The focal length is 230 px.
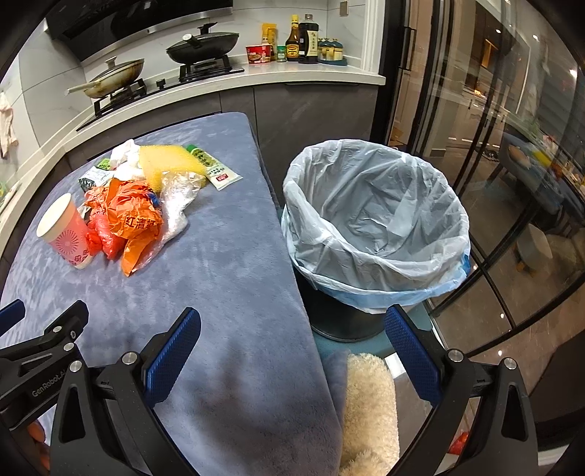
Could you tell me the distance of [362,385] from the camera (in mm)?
295

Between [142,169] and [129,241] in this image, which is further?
[142,169]

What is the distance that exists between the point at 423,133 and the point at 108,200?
0.923 meters

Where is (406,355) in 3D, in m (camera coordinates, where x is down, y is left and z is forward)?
(0.049, -0.051, 0.084)

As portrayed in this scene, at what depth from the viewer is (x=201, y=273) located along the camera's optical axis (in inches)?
7.84

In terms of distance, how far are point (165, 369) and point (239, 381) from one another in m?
0.089

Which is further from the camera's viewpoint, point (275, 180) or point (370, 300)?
point (275, 180)

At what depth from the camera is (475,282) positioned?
1.950 feet

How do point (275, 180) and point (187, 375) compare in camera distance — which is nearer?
point (187, 375)

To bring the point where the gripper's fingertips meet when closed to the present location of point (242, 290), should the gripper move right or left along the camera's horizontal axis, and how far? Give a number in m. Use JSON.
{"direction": "left", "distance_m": 0.045}

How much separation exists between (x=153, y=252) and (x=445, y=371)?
10.05 inches

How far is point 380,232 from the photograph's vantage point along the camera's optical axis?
1.487ft

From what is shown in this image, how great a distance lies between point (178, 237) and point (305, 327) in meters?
0.165

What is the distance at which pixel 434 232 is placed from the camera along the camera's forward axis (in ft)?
1.015

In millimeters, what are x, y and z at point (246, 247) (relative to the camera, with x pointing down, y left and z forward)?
(2, 46, 218)

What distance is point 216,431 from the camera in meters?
0.115

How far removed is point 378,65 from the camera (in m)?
0.678

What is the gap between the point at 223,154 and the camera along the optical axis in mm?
338

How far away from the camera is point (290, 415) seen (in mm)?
127

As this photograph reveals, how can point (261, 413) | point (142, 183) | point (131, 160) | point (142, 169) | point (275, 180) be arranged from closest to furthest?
point (261, 413), point (142, 183), point (142, 169), point (131, 160), point (275, 180)

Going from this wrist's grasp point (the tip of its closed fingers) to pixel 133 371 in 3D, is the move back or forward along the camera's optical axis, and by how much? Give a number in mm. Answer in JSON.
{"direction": "back", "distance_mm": 72}

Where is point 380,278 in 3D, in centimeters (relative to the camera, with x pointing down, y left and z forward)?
(3.2, -8.5, 21.2)

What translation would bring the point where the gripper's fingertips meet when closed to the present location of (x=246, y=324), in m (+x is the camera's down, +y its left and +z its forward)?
(0.026, 0.039, 0.041)

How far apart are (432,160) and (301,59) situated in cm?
167.3

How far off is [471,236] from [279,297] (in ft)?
2.477

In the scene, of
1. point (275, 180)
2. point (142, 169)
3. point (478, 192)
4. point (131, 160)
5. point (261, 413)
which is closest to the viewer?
point (261, 413)

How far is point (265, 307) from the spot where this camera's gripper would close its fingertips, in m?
0.058
